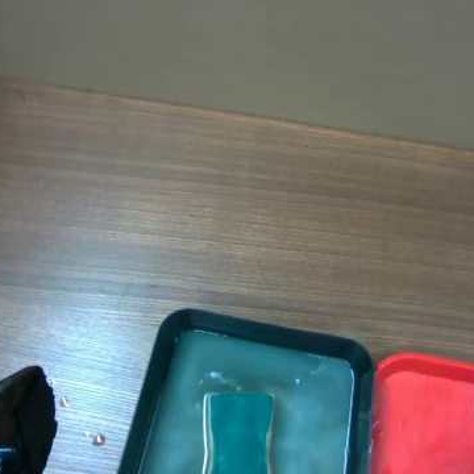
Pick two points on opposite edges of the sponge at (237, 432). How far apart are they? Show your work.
Real size ~ 5.3 cm
Edges: (204, 432), (269, 433)
Size in pixels = sqrt((269 - 204)**2 + (433 - 432)**2) = 65 px
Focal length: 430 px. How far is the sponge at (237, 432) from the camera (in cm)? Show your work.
Depth = focal length * real size / size in pixels = 430 * 5.3 / 65 = 35.1 cm
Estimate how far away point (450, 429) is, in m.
0.375
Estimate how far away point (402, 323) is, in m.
0.422
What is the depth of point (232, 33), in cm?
45.0
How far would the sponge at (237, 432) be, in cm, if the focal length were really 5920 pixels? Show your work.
Depth = focal length * real size / size in pixels = 5920 * 5.3 / 65 = 482.7 cm
